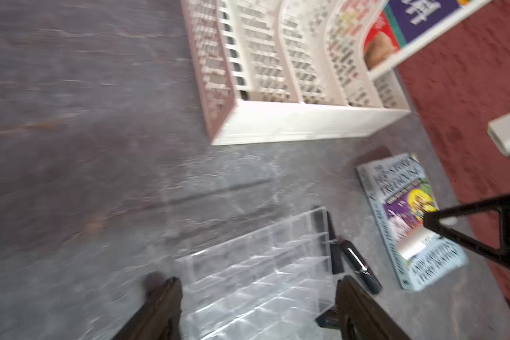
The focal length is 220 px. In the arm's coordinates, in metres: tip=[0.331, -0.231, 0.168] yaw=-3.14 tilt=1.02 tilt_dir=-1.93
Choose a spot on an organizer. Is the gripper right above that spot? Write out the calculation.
Organizer: pixel (258, 289)
Spot straight below the gripper: (179, 283)
Gap right in the image ~ 0.086 m
Gap up in the image ~ -0.006 m
Image right, in the arm's axes = (cos(yaw), sin(yaw)) = (cos(-3.14), sin(-3.14)) = (-1.000, -0.002)
Image up, in the arm's axes = (-sin(yaw), cos(yaw)) = (0.002, -1.000)
Move = gap right * image right + gap up * image up = 0.086 * (-1.000, -0.002) + (-0.006) * (0.002, -1.000) = (-0.086, 0.006) m
Target = tip + move = (0.331, -0.231) + (-0.086, 0.006) = (0.245, -0.225) m
Distance to move = sqrt((-0.086)**2 + 0.006**2) = 0.086 m
Lined up (within 0.02 m)? 0.086 >= 0.02, so no
